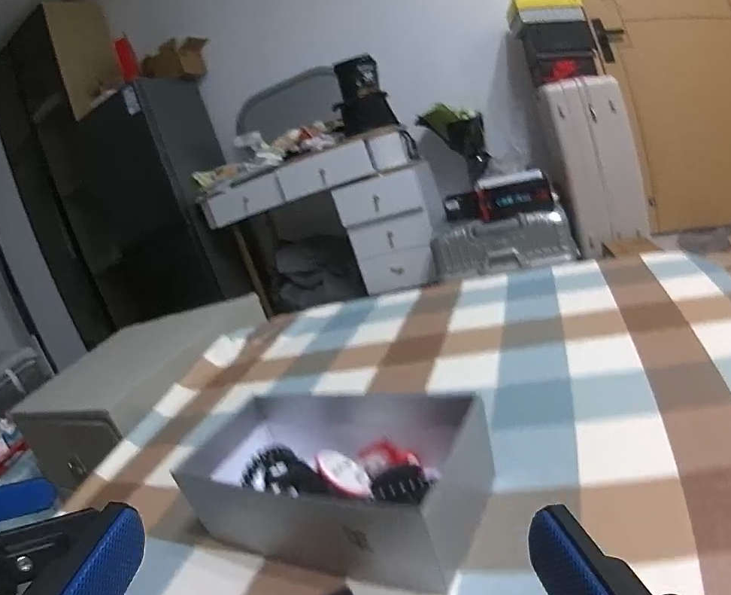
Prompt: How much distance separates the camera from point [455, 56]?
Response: 6.1 feet.

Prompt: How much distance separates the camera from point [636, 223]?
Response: 4.8 feet.

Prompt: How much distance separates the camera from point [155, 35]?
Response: 7.1 feet.

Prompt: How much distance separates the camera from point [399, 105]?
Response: 6.7 feet.

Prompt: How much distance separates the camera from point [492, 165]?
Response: 5.6 feet.

